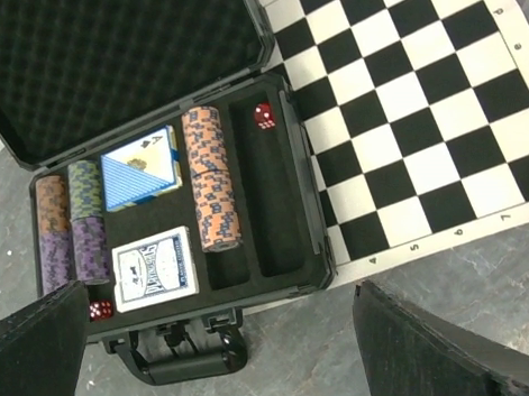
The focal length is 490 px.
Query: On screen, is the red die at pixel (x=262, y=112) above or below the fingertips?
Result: above
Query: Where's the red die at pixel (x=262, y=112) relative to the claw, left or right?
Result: right
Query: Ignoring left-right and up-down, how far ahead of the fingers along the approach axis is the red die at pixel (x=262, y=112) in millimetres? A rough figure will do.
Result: 299
